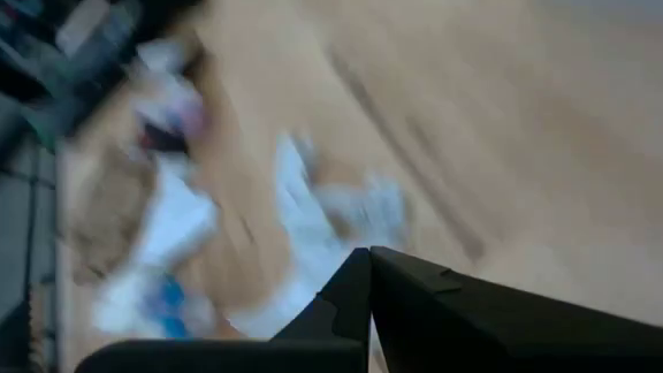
Point (627,111) is at a depth of 0.17 m.
Relative to the camera, point (617,318) sits at a depth of 0.05 m.
Between point (602,198) and point (260,55), the one more in the foreground is point (602,198).
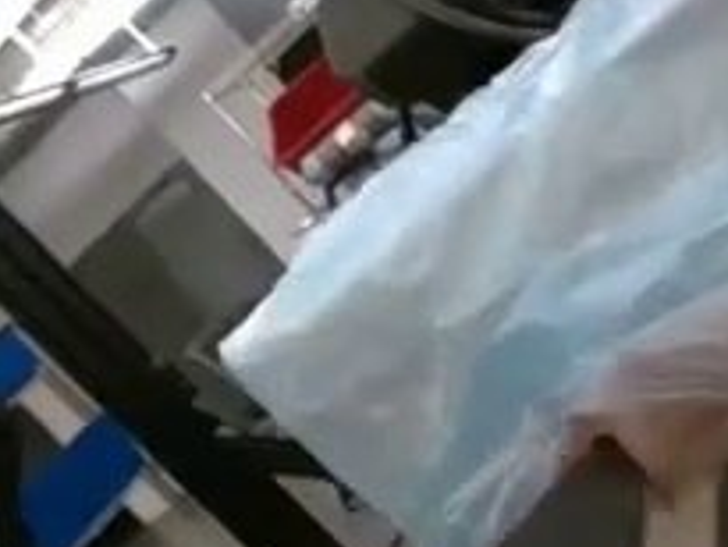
Point (44,147) is at a depth of 5.63 m.
Relative to the camera, point (346,392) sits at a depth of 0.13 m.
Between point (207,122) and point (257,538), the one more in the foreground is point (257,538).
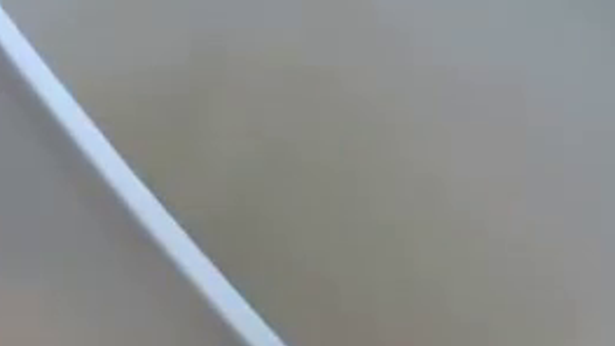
Point (452,157) is at a depth of 0.28 m.
Relative to the camera, point (206,328) sits at a depth of 0.12 m.
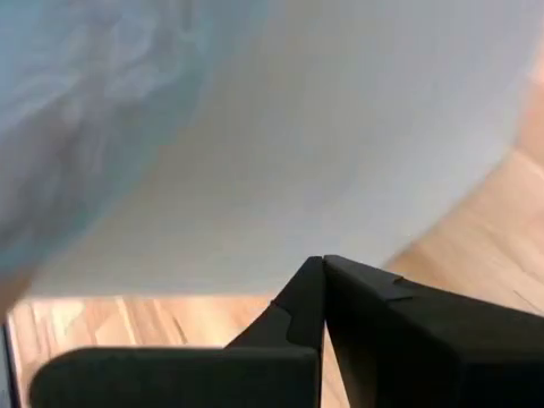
Point (538,154) is at a depth of 0.22 m.
Relative to the camera, point (278,373) sits at a depth of 0.04 m.
